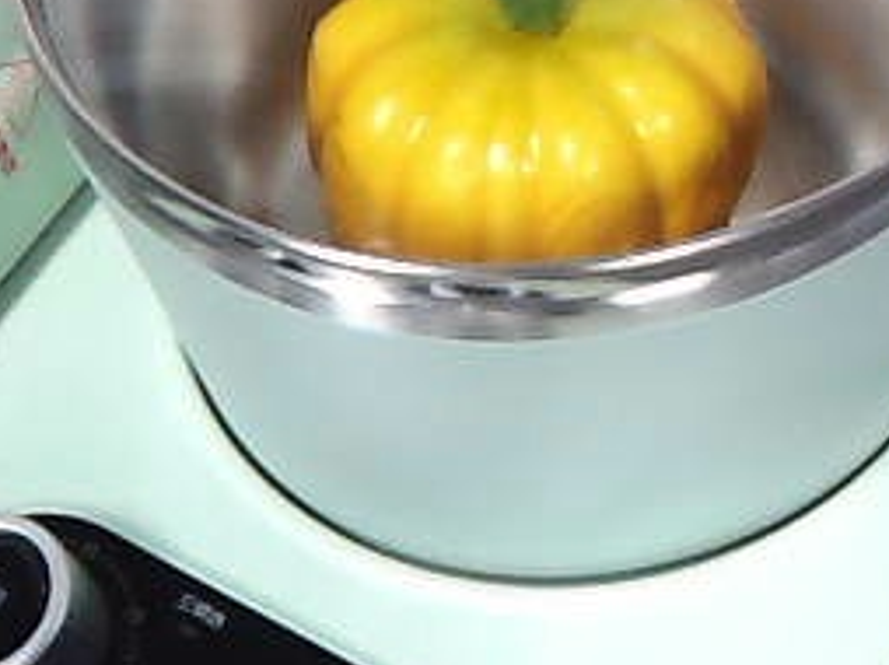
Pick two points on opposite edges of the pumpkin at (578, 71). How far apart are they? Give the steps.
Actual span ≈ 7.7 cm
Edges: (309, 71), (764, 71)
Span in pixels = 764 - 309 = 455 px
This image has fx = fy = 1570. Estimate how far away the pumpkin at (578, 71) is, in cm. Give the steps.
Distance = focal length × actual span / span in pixels = 1570 × 7.7 / 455 = 26.6 cm
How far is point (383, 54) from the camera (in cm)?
26.4
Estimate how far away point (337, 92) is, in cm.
26.8
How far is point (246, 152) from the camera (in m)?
0.289
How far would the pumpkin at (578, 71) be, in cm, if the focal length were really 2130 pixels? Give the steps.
Distance = focal length × actual span / span in pixels = 2130 × 7.7 / 455 = 36.0 cm
